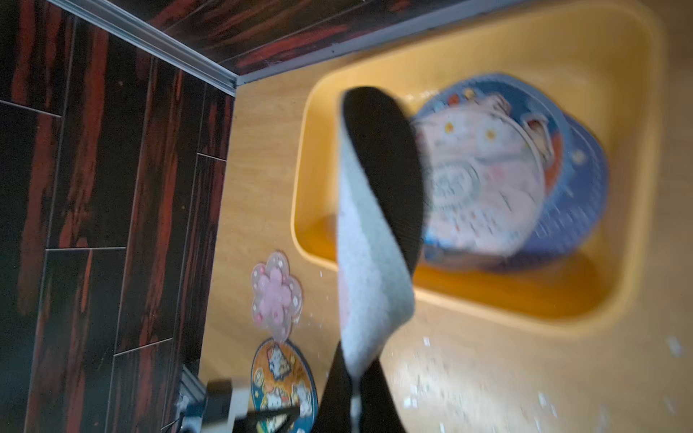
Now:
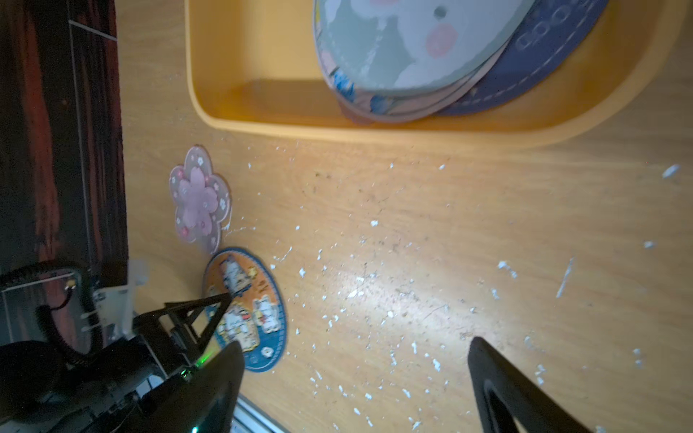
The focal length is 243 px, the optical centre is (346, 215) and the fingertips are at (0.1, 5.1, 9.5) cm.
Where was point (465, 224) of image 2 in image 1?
[507, 357]
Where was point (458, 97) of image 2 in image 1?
[494, 264]
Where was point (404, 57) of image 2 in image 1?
[455, 229]
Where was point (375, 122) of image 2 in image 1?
[430, 265]
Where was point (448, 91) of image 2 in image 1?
[486, 258]
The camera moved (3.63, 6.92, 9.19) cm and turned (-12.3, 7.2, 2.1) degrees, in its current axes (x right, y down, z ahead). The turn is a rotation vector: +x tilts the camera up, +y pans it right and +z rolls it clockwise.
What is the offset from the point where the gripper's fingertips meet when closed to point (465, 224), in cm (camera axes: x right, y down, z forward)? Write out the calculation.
Same point in image 1: (507, 357)
Lens distortion: small, but non-square pixels can throw off triangulation
Depth by eye ~ 21.0 cm
Right of the camera = (x - centre x) * depth / focal length = (465 - 346) * 21.0 / 243 = 10.3 cm
Down from the camera = (y - centre y) * depth / focal length = (224 - 215) * 21.0 / 243 = 0.8 cm
Offset = (right, down, depth) - fingertips = (10.3, 0.8, 21.0) - (0.1, 5.1, 9.5) = (10.2, -4.3, 11.5) cm
If I closed now, would that point be between the fingertips? no
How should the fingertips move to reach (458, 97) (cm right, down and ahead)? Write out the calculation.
Same point in image 1: (494, 264)
Lens distortion: small, but non-square pixels can throw off triangulation
Depth by eye ~ 18.7 cm
Right of the camera ~ 8.6 cm
Down from the camera ~ -8.5 cm
Offset = (right, down, depth) - fingertips = (8.6, -8.5, 18.7) - (0.1, 5.1, 9.5) = (8.5, -13.6, 9.2) cm
If I closed now, would that point be between the fingertips? no
